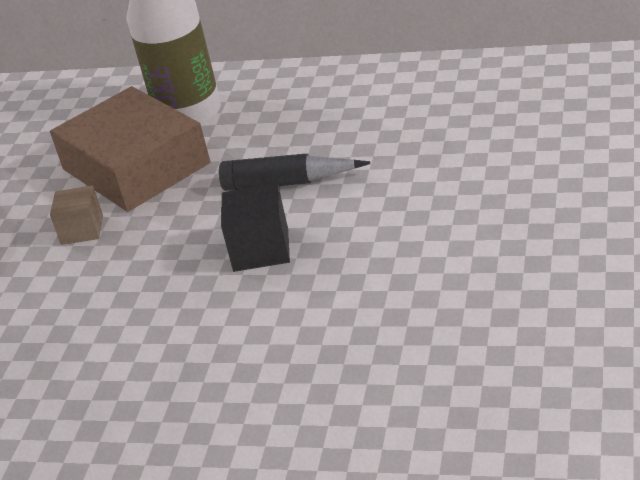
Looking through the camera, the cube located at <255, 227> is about 69 centimetres away.
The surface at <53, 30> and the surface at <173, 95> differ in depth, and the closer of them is the surface at <173, 95>.
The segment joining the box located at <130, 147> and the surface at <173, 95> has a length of 7 centimetres.
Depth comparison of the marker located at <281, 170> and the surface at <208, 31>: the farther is the surface at <208, 31>.
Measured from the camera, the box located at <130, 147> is 77 centimetres away.
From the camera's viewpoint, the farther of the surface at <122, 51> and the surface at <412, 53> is the surface at <122, 51>.
